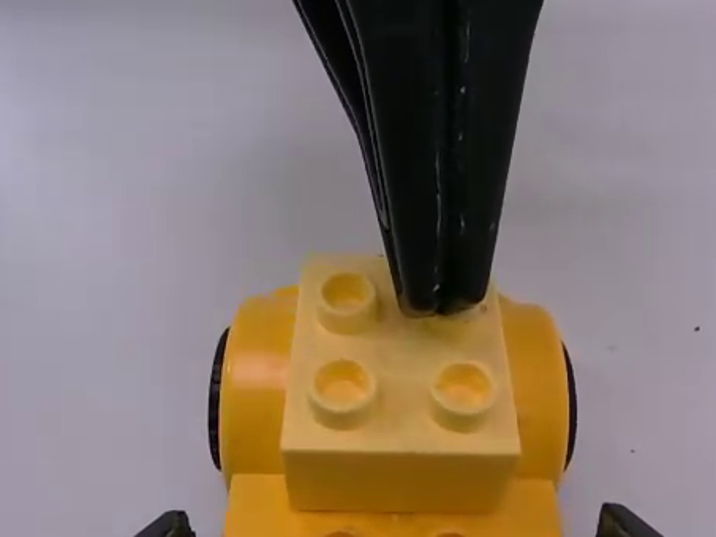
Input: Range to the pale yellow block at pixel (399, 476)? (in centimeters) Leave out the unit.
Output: 8.5
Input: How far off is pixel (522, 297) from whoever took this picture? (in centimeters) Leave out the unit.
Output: 15.4
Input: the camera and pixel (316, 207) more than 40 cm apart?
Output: no
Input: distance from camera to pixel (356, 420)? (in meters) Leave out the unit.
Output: 0.084
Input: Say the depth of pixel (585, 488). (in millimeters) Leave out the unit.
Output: 118
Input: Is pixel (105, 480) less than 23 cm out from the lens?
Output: yes
